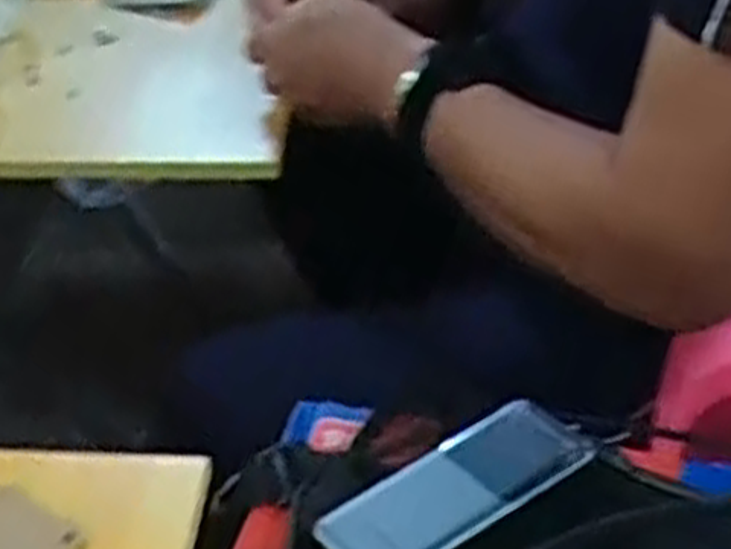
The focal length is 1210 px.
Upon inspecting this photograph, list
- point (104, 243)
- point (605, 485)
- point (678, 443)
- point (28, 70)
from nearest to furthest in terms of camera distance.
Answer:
point (605, 485) < point (678, 443) < point (28, 70) < point (104, 243)

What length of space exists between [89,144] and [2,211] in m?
0.451

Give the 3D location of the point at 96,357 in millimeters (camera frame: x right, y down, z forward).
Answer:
(-345, 106, 1537)

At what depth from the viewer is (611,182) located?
0.628 m

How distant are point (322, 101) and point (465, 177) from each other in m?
0.132

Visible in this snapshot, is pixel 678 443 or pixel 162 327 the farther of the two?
pixel 162 327

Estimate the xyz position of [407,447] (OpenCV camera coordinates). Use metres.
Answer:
(0.022, 0.090, 0.627)

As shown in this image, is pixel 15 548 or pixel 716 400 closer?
pixel 15 548

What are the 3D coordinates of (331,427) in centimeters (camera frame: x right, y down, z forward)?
(-1.9, 8.3, 64.9)

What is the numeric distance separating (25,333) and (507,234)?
98.6 centimetres

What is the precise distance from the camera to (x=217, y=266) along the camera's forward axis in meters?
1.416

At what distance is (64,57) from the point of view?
1015 millimetres

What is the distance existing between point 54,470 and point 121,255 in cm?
91.6

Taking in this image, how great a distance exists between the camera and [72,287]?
148.8cm

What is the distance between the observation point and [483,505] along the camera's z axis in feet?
1.767

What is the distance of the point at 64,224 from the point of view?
1425 mm

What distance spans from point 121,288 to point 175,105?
1.677 feet

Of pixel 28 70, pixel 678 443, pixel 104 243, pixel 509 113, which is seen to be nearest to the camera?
pixel 678 443

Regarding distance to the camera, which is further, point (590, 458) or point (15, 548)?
point (590, 458)

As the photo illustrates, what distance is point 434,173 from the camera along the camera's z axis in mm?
753

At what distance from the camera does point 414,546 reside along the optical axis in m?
0.525

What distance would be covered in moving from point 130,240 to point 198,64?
47.6 cm

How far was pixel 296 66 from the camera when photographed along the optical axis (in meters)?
0.790
